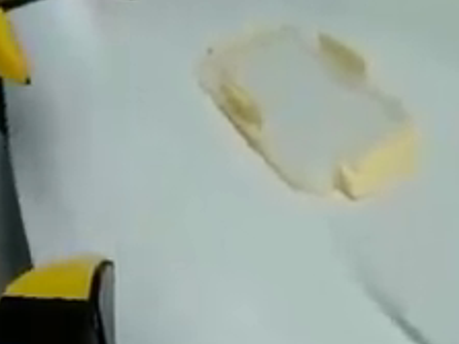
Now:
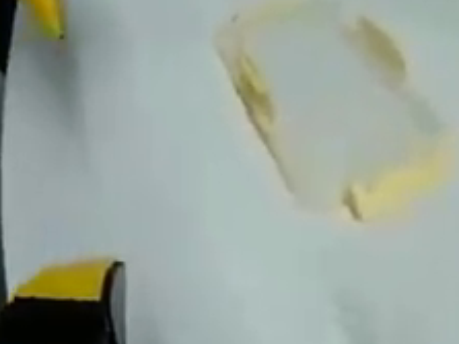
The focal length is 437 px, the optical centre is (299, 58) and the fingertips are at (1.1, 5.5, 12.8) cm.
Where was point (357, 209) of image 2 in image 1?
[349, 191]
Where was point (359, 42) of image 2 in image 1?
[324, 56]
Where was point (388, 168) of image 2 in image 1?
[370, 155]
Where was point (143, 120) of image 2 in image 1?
[142, 148]
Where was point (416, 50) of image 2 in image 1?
[375, 56]
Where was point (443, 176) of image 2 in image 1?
[420, 154]
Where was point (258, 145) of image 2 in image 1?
[248, 151]
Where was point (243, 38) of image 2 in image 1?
[225, 66]
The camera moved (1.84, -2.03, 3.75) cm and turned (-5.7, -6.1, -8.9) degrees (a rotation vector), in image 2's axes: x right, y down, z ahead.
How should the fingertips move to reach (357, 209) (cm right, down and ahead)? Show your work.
Match in image 1: (349, 191)
Lens distortion: small
Without the rotation = (349, 191) rotated by (5.7, 6.1, 8.9) degrees = (377, 156)
Shift in y = 156 - 209 = -53 px
Pixels from centre = 156 - 58 = 98 px
Depth = (focal length × move down - pixels from centre × move ahead) / shift = (437 × (-2.03) - 98 × 3.75) / (-53) = (-887.11 - 367.5) / (-53) = -1254.61 / (-53) = 23.7 cm
Right of the camera ≈ 3.3 cm
Down from the camera ≈ 8.6 cm
From the fingertips = (right, down, depth) - fingertips = (3.3, 8.6, 23.7) - (1.1, 5.5, 12.8) = (2.2, 3.1, 10.9) cm
Between the fingers? no
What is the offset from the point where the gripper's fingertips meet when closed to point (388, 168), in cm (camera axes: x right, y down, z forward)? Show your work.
Match in image 1: (370, 155)
Lens distortion: small
Without the rotation = (370, 155) rotated by (5.7, 6.1, 8.9) degrees = (404, 125)
Shift in y = 125 - 168 = -43 px
Pixels from centre = 125 - 58 = 67 px
Depth = (focal length × move down - pixels from centre × move ahead) / shift = (437 × (-2.03) - 67 × 3.75) / (-43) = (-887.11 - 251.25) / (-43) = -1138.36 / (-43) = 26.5 cm
Right of the camera ≈ 5.6 cm
Down from the camera ≈ 6.9 cm
From the fingertips = (right, down, depth) - fingertips = (5.6, 6.9, 26.5) - (1.1, 5.5, 12.8) = (4.5, 1.4, 13.7) cm
Between the fingers? no
